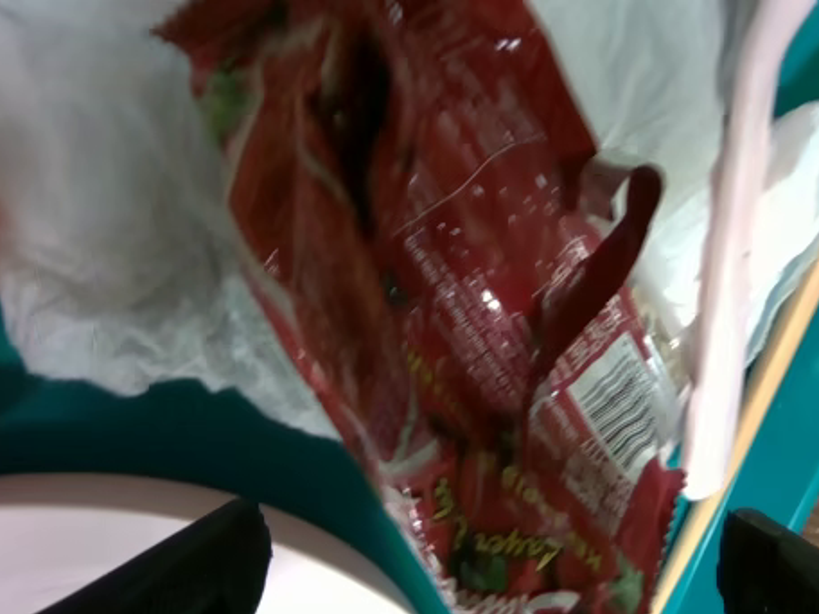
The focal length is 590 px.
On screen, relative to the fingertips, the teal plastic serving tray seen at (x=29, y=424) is higher.
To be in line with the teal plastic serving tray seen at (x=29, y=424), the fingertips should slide 9.6 centimeters left.
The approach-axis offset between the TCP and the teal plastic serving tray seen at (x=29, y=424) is 2.8 centimeters.
